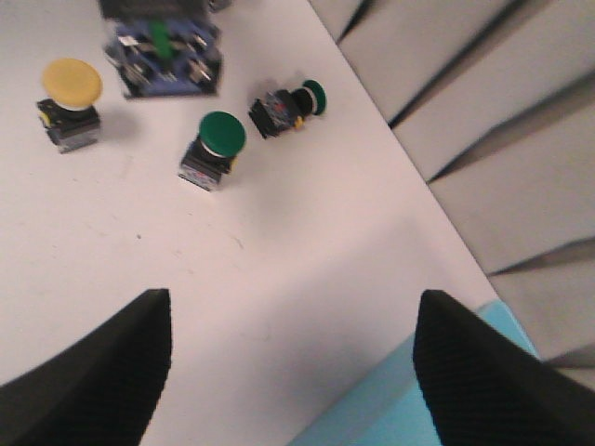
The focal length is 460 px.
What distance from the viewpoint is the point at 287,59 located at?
1.731ft

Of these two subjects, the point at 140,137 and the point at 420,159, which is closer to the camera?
the point at 140,137

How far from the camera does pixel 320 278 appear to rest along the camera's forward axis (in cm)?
44.4

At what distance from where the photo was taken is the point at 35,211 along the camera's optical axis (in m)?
0.352

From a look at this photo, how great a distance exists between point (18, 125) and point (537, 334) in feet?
1.818

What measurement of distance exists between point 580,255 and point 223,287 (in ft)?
1.118

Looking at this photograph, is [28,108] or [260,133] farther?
[260,133]

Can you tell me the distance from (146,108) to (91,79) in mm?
99

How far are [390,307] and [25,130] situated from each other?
14.43 inches

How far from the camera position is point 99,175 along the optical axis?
383mm

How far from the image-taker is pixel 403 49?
49.3 cm

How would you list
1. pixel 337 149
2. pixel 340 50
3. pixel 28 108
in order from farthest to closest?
pixel 340 50 → pixel 337 149 → pixel 28 108

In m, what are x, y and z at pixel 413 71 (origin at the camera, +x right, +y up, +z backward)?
(0.128, 0.153, -0.497)

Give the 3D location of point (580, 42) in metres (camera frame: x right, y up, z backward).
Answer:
(0.219, 0.130, -0.353)

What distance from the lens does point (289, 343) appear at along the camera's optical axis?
1.334 feet

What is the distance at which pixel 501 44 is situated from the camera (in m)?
0.402

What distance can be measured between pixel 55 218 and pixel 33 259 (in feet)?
0.114

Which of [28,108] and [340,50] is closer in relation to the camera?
[28,108]

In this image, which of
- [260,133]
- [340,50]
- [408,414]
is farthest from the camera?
[340,50]

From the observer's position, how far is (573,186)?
0.405 meters

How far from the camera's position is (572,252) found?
0.448m

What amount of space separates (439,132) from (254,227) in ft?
0.763

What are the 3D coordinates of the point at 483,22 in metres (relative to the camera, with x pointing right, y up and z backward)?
(0.172, 0.172, -0.419)
